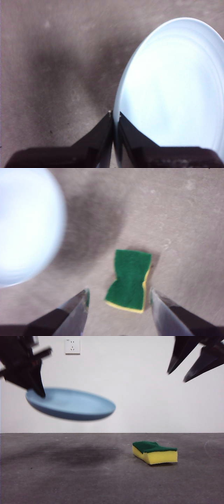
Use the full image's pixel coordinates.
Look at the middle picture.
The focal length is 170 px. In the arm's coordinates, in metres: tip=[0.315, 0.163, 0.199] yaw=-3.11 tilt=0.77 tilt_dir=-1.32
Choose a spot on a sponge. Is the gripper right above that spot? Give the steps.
Sponge: at (129, 280)
Where the gripper would land: (139, 311)
Offset right in the image ≈ -0.014 m
Offset up in the image ≈ 0.050 m
Image right, in the arm's axes = (cos(yaw), sin(yaw)) = (cos(-3.11), sin(-3.11)) = (-1.000, -0.032)
Image up, in the arm's axes = (-sin(yaw), cos(yaw)) = (0.032, -1.000)
Move = offset right × image right + offset up × image up = -0.014 × (-1.000, -0.032) + 0.050 × (0.032, -1.000) = (0.016, -0.050) m
New position = tip + move = (0.315, 0.163) + (0.016, -0.050) = (0.331, 0.113) m
Length of the move = √(0.016² + (-0.050)²) = 0.052 m
Lined up (within 0.02 m)? 0.052 ≥ 0.02, so no
